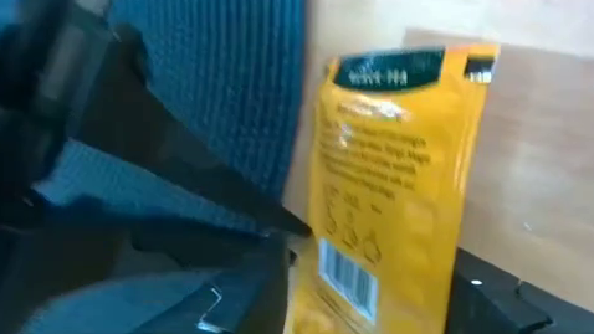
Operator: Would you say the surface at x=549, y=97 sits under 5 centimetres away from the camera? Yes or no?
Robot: No.
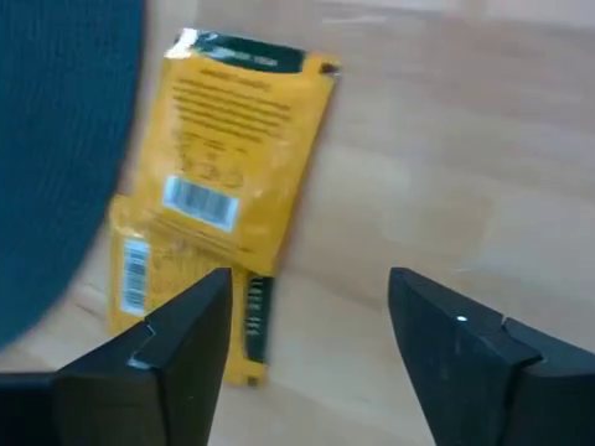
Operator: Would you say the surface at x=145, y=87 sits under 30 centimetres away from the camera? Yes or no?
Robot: Yes.
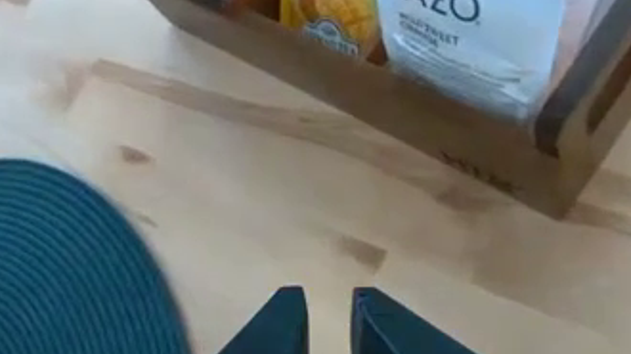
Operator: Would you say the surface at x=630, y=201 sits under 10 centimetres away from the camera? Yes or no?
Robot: No.
